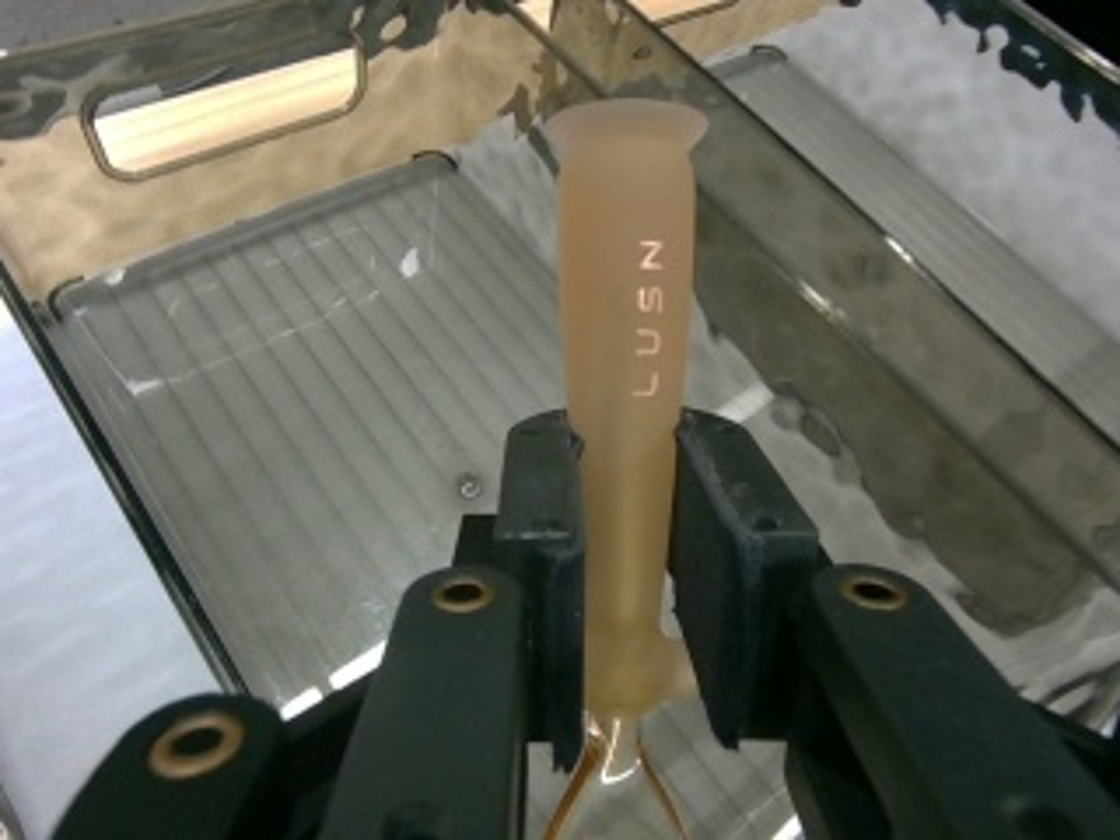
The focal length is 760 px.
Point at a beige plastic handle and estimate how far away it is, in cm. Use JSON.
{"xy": [624, 138], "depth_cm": 8.4}
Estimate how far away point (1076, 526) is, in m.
0.19
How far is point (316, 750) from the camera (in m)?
0.06
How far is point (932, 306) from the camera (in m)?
0.20
